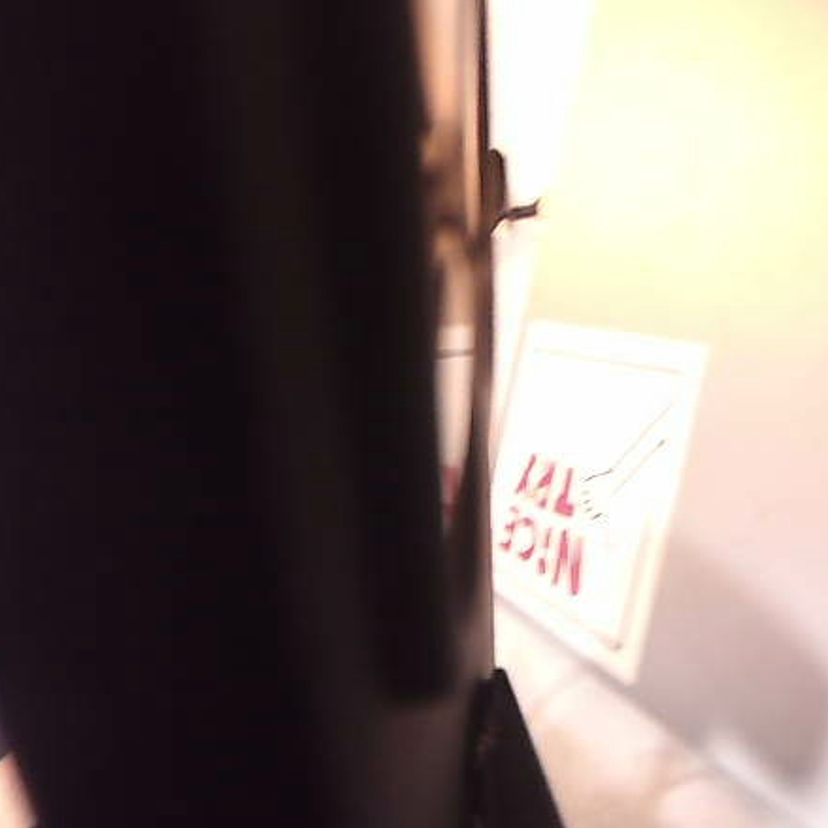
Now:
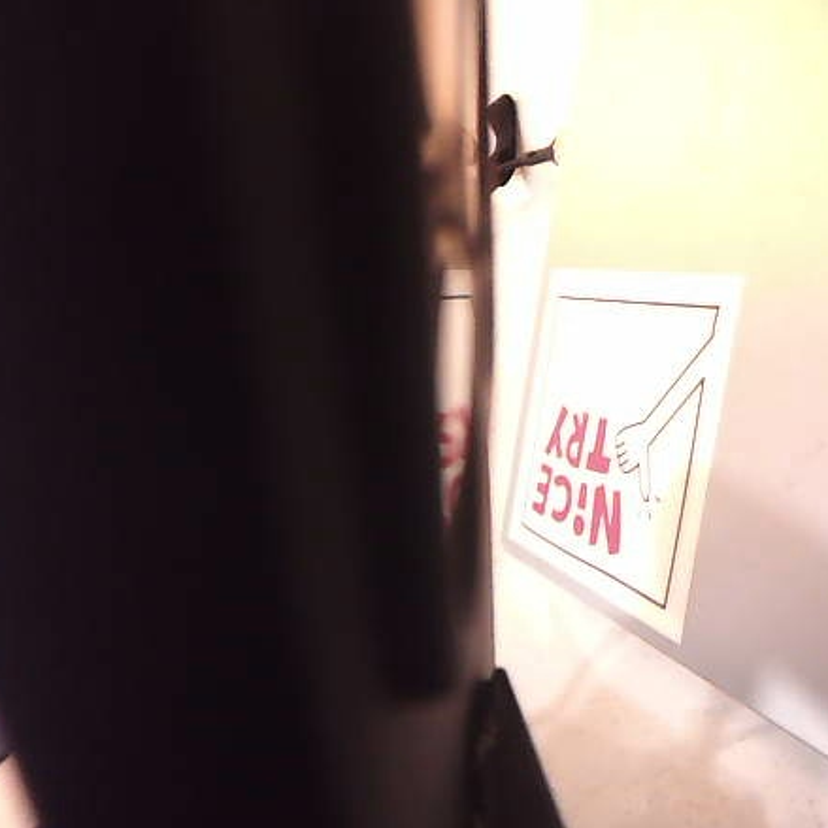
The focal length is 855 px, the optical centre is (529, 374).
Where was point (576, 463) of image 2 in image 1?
[542, 506]
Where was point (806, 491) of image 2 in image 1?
[752, 551]
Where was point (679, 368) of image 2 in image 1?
[644, 426]
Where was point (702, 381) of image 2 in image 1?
[664, 441]
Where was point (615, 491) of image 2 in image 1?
[579, 536]
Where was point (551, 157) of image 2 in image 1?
[535, 213]
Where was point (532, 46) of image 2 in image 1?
[521, 103]
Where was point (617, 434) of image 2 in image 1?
[583, 483]
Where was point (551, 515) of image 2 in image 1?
[516, 555]
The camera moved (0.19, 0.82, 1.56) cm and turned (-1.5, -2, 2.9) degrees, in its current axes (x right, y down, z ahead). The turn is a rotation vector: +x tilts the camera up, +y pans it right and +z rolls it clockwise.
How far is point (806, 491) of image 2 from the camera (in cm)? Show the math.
Same point in image 1: (752, 551)
Lens distortion: small
With the camera's turn undone = (752, 551) rotated by (1.5, 2, -2.9) degrees = (791, 517)
Disparity in y = 517 - 491 = 26 px
Pixels from centre = 517 - 374 = 143 px
Depth = (focal length * move down - pixels from centre * move ahead) / disparity = (855 * 0.82 - 143 * 1.56) / 26 = (701.1 - 223.08) / 26 = 478.02 / 26 = 18.4 cm
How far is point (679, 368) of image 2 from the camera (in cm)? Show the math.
Same point in image 1: (644, 426)
Lens distortion: small
With the camera's turn undone = (644, 426) rotated by (1.5, 2, -2.9) degrees = (676, 397)
Disparity in y = 397 - 368 = 29 px
Pixels from centre = 397 - 374 = 23 px
Depth = (focal length * move down - pixels from centre * move ahead) / disparity = (855 * 0.82 - 23 * 1.56) / 29 = (701.1 - 35.88) / 29 = 665.22 / 29 = 22.9 cm
